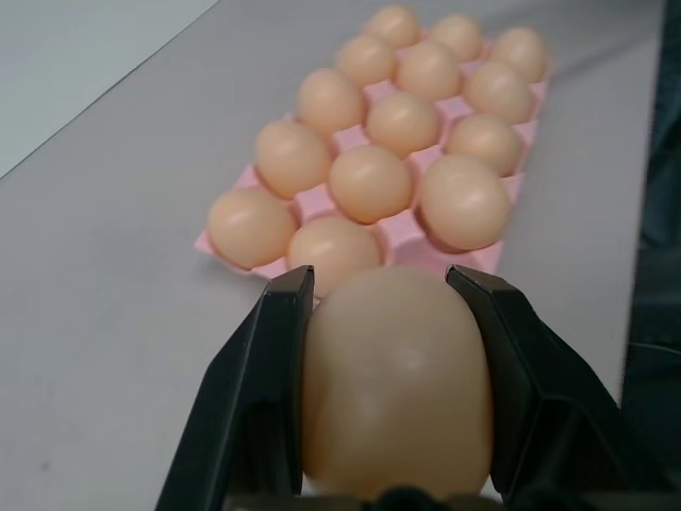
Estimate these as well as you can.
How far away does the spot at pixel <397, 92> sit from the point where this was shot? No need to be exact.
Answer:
Approximately 9 inches.
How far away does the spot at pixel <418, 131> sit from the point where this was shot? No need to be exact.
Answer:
Approximately 9 inches.
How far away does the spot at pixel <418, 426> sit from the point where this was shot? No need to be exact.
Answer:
Approximately 3 inches.
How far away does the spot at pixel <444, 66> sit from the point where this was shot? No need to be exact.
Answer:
Approximately 10 inches.
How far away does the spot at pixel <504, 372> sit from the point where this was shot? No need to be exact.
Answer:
Approximately 3 inches.
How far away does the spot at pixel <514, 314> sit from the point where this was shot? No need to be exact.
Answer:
Approximately 3 inches.
